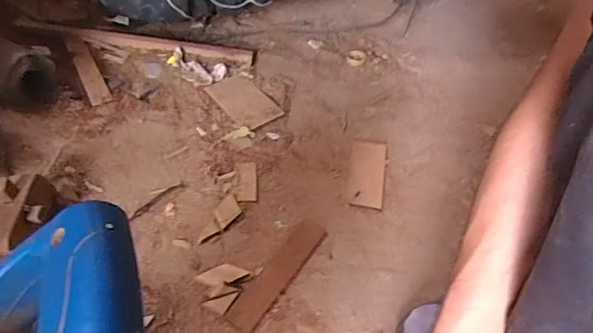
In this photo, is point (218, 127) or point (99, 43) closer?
point (218, 127)

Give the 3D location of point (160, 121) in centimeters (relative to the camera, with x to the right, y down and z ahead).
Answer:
(-24.1, -7.9, 77.9)

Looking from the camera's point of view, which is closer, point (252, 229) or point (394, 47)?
point (252, 229)

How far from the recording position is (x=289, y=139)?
30.35 inches

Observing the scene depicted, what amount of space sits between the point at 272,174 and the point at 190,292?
0.233 m

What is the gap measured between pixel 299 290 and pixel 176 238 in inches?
7.18

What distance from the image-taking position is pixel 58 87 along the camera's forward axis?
787 millimetres

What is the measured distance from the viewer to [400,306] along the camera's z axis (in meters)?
0.577

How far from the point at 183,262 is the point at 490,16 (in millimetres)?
1005

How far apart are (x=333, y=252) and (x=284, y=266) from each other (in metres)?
0.075

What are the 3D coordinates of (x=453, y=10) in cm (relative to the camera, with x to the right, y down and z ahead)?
(39.3, -39.3, 114.0)

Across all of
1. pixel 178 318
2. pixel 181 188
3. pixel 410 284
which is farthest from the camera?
pixel 181 188

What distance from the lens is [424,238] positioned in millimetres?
650

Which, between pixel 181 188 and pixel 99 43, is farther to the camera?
pixel 99 43

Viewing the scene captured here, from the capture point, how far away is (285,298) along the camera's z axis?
22.41 inches

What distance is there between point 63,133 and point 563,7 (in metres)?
1.219

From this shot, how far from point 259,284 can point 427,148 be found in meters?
0.388

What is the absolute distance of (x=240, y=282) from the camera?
57.3 cm

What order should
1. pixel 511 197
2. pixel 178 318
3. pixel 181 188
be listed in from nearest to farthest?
1. pixel 511 197
2. pixel 178 318
3. pixel 181 188

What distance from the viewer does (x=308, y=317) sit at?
554 millimetres

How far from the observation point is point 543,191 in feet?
1.212

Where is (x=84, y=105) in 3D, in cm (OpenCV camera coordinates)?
(-37.7, -10.8, 77.7)

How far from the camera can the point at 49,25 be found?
3.027 feet
